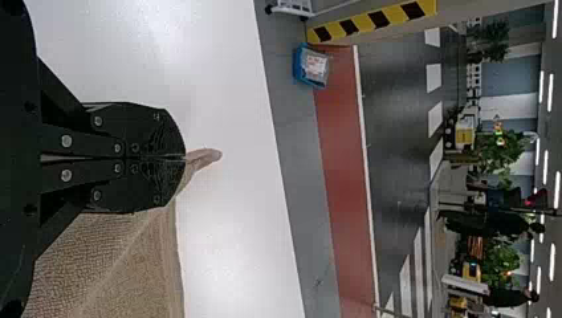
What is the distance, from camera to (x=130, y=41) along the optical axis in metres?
0.237

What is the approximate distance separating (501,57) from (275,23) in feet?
39.647

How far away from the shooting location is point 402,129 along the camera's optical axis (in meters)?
4.180

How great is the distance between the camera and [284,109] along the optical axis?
182.7 centimetres

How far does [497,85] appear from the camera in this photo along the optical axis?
10.257 m

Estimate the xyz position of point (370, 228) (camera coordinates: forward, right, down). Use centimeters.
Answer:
(310.8, 96.9, 76.9)

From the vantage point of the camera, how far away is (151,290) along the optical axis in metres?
0.237

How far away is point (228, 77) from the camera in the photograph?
32.5 cm

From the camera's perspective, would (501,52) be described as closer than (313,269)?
No

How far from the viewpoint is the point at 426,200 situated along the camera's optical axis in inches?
220.89

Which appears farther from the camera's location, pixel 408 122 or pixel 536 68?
pixel 536 68

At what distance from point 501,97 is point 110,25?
12.960m

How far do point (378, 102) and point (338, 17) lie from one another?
1705 mm

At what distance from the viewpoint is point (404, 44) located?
14.038 ft

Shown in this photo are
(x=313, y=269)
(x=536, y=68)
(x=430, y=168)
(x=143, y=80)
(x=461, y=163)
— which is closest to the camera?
(x=143, y=80)

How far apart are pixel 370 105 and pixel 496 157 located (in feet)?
20.562

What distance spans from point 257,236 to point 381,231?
11.050 ft

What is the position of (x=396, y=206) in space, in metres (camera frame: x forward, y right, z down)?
(3.923, 1.587, 0.662)

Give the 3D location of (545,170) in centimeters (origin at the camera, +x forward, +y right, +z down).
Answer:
(870.3, 809.2, 38.3)

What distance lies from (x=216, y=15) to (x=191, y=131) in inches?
5.20

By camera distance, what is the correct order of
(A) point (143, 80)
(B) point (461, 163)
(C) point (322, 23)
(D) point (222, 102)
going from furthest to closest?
(B) point (461, 163) → (C) point (322, 23) → (D) point (222, 102) → (A) point (143, 80)

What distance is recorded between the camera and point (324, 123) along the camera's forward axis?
226.4 centimetres

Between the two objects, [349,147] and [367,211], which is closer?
[349,147]
